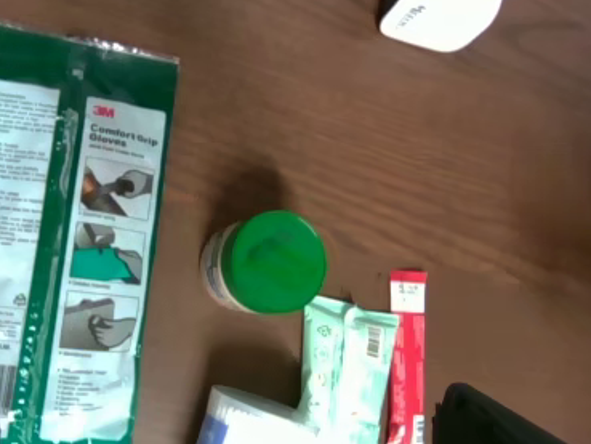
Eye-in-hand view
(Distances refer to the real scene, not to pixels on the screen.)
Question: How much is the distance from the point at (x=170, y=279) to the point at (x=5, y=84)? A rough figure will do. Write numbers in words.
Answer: Eighteen centimetres.

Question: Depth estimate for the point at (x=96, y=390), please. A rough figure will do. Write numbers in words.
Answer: Thirty-four centimetres.

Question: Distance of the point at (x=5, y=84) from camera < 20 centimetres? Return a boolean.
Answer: False

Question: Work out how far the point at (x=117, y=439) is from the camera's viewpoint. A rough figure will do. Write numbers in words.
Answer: Thirty-four centimetres.

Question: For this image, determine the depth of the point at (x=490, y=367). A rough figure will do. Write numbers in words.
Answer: Forty-nine centimetres.

